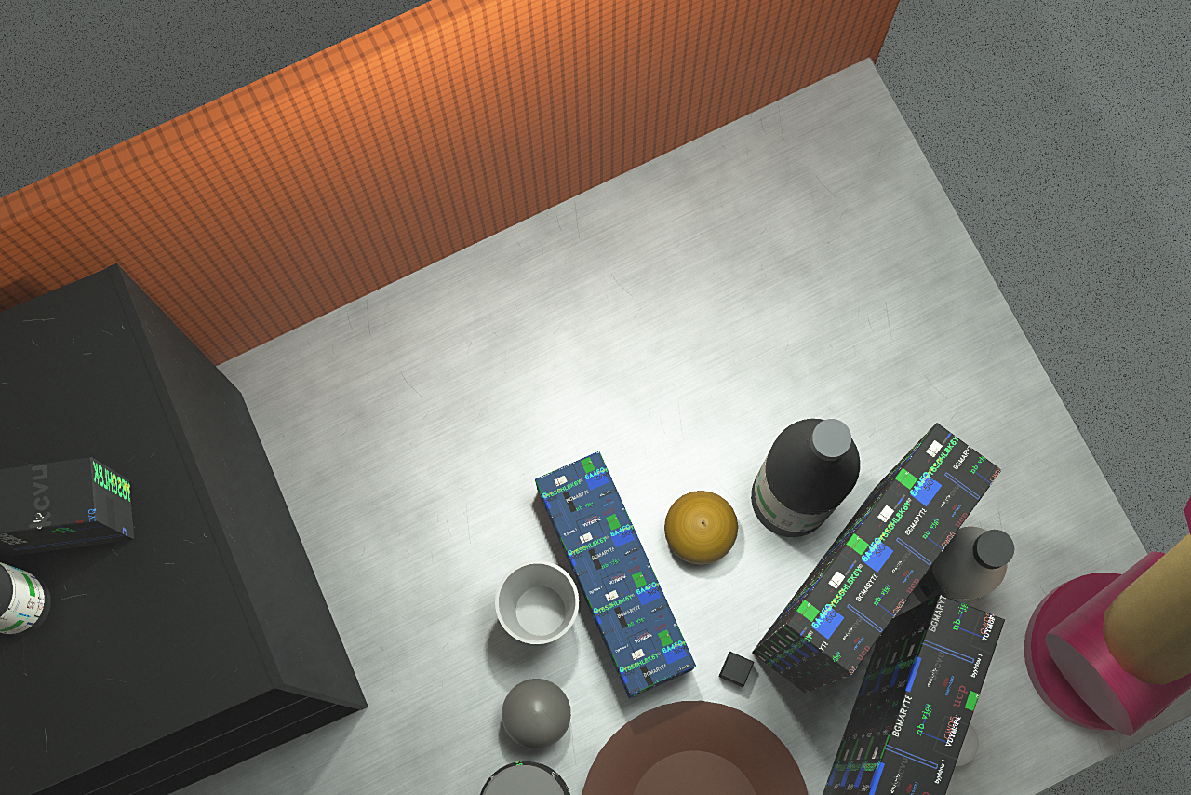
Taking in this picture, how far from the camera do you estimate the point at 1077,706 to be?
1587 mm

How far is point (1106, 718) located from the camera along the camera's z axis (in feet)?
4.98

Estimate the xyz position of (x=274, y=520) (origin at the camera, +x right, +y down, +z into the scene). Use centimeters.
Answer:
(-27.4, 10.5, 151.8)

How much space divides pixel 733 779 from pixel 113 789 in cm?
54.2

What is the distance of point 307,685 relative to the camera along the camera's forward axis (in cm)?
130.0

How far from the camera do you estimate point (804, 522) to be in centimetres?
155.6

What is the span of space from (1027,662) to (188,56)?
4.874 feet

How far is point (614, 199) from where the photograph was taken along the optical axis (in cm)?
172.3

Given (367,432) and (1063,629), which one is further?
(367,432)

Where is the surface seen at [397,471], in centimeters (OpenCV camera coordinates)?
(-18.6, 6.9, 166.9)

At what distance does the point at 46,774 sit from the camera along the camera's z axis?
46.58 inches

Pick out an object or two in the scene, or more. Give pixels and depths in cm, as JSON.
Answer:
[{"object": "bottle", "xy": [968, 566], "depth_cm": 146.6}, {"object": "ball", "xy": [536, 713], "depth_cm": 156.1}]

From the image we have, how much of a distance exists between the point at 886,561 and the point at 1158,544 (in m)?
1.14

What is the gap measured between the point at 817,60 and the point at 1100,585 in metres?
0.55

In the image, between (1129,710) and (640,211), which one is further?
(640,211)

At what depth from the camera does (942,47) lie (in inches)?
97.92

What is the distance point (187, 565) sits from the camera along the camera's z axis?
47.69 inches

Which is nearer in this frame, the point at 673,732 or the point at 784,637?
the point at 784,637
